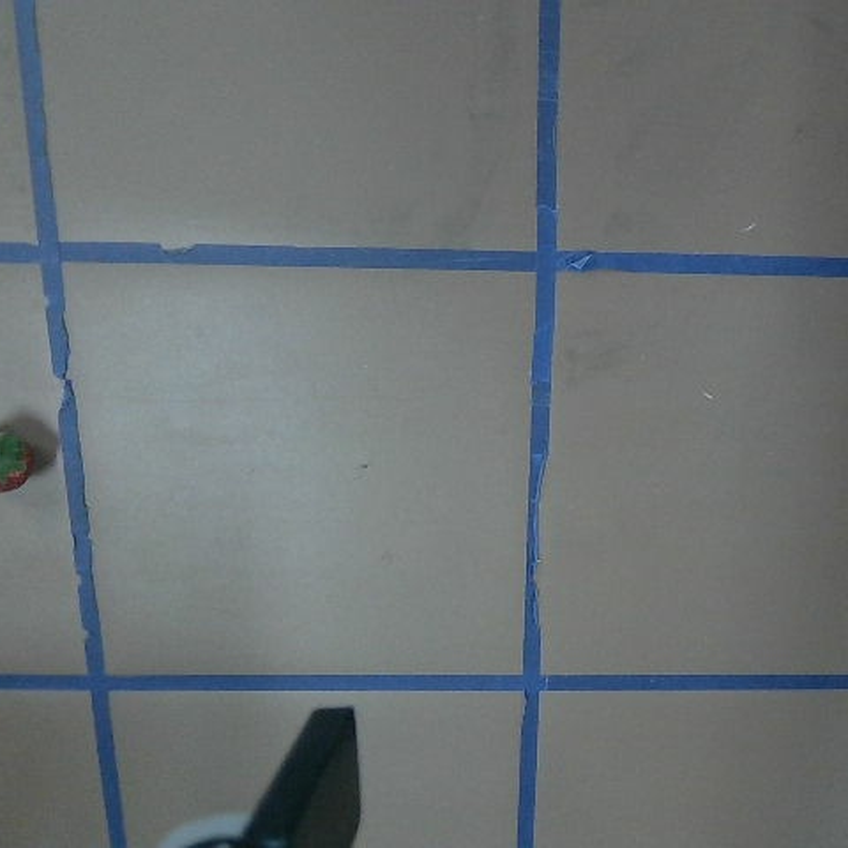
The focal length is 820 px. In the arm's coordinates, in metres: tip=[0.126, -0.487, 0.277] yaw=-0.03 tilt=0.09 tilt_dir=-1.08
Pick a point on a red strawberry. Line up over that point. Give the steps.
Red strawberry: pixel (0, 454)
Spot straight below the gripper: (542, 439)
Gap right in the image ≈ -0.265 m
Gap up in the image ≈ 0.006 m
Image right, in the arm's axes = (cos(yaw), sin(yaw)) = (cos(-0.03), sin(-0.03)) = (1.000, -0.030)
Image up, in the arm's axes = (-sin(yaw), cos(yaw)) = (0.030, 1.000)
Move = gap right * image right + gap up * image up = -0.265 * (1.000, -0.030) + 0.006 * (0.030, 1.000) = (-0.265, 0.014) m
New position = tip + move = (0.126, -0.487) + (-0.265, 0.014) = (-0.139, -0.473) m
Length of the move = sqrt((-0.265)^2 + 0.014^2) = 0.265 m
Lined up before the move (within 0.02 m)? 0.265 >= 0.02, so no
